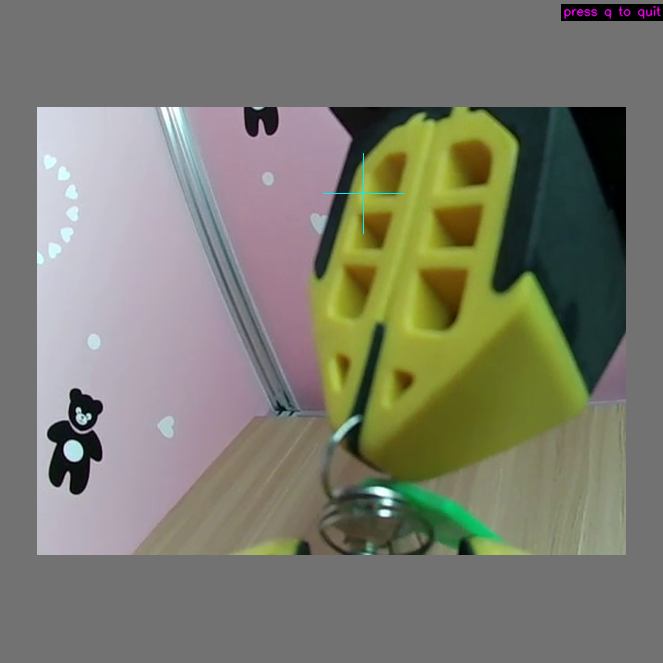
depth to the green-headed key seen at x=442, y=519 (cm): 8.0
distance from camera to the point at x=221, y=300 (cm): 84.0
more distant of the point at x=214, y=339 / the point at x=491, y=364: point at x=214, y=339
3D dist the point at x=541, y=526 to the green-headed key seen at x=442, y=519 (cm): 40.9
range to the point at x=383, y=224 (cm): 8.7
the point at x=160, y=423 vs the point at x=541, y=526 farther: point at x=160, y=423
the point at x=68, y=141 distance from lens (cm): 58.1
